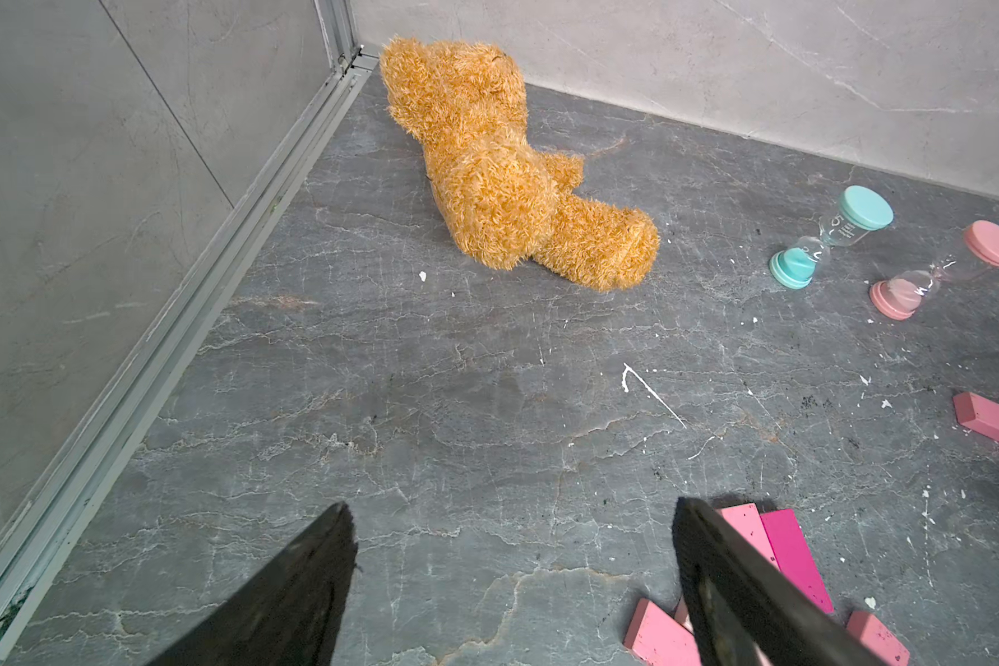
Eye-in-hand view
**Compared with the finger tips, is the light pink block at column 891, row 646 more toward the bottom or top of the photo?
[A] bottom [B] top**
[A] bottom

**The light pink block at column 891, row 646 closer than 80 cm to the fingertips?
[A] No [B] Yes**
[B] Yes

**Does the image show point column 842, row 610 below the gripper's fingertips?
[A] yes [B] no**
[A] yes

